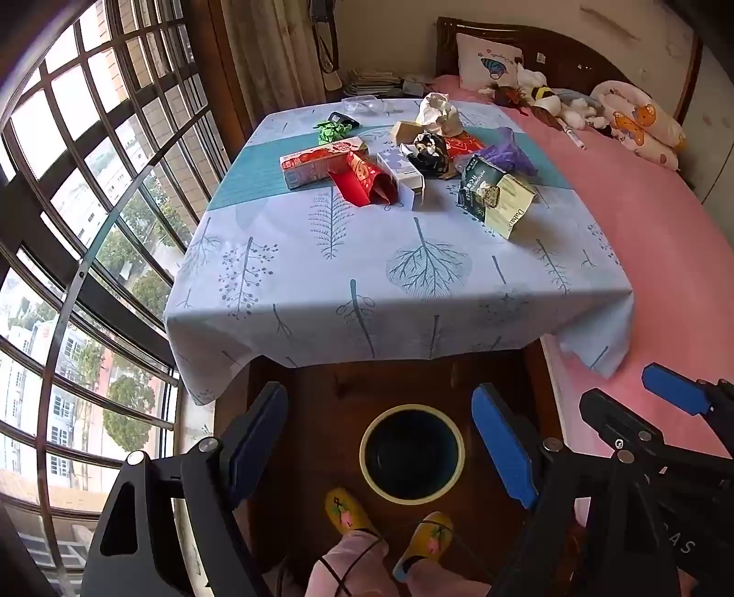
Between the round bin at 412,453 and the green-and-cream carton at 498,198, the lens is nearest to the green-and-cream carton.
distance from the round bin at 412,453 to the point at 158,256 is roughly 877 millimetres
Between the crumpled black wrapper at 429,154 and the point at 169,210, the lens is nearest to the crumpled black wrapper at 429,154.
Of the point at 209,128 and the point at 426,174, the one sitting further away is the point at 209,128.
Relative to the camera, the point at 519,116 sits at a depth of 878 millimetres.
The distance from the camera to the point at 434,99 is 398 millimetres.
